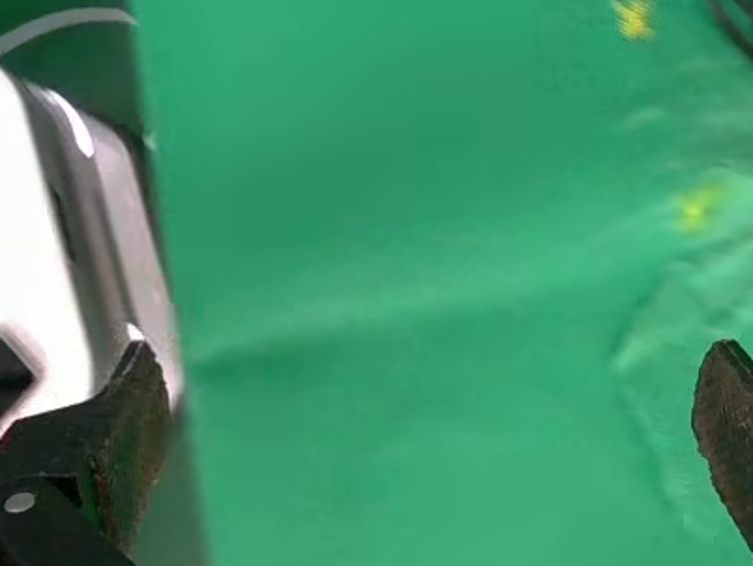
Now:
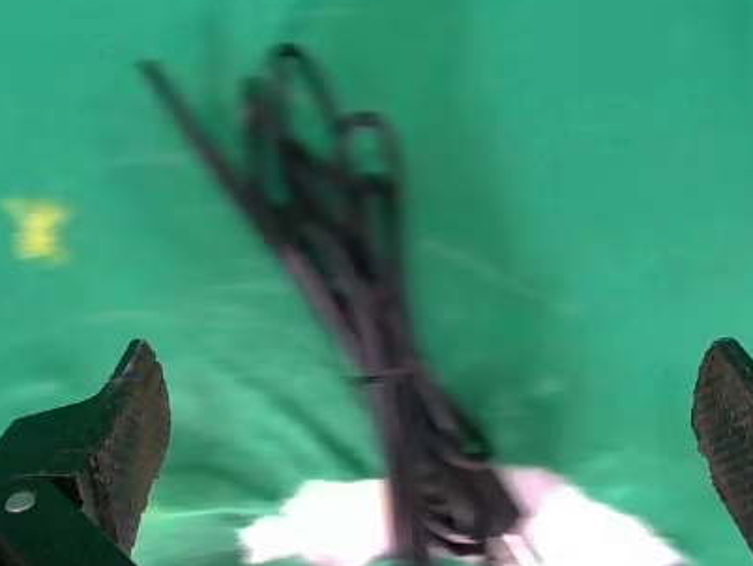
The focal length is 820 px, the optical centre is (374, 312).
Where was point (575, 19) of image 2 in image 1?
out of view
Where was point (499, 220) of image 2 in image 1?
out of view
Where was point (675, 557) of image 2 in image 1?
out of view
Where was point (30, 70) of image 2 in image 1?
out of view
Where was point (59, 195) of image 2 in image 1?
out of view
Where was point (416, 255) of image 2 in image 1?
out of view
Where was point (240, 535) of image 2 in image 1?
out of view
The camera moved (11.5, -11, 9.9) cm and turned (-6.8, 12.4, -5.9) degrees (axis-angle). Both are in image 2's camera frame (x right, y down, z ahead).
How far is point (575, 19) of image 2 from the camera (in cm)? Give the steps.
Same point in image 1: out of view, so can't triangulate
Depth ~ 18.4 cm
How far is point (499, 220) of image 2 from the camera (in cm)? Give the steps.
Same point in image 1: out of view, so can't triangulate
Depth ~ 18.7 cm
